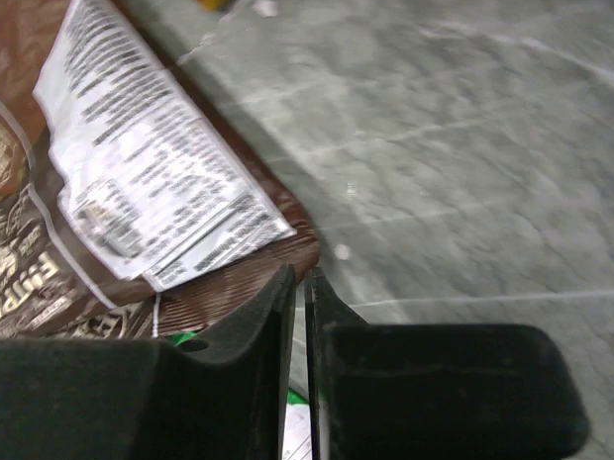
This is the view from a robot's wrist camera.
**Is distance camera to the point at column 71, row 268 smaller than 30 cm? Write 1 for yes and 0 for no.**
1

**Is distance camera to the point at column 534, row 206 smaller than 20 cm? Write 1 for yes and 0 for no.**
1

**Is distance camera to the brown snack located at column 141, row 209 smaller than 13 cm? Write 1 for yes and 0 for no.**
0

**Is distance camera to the point at column 208, row 243 smaller than 10 cm? Write 1 for yes and 0 for no.**
0

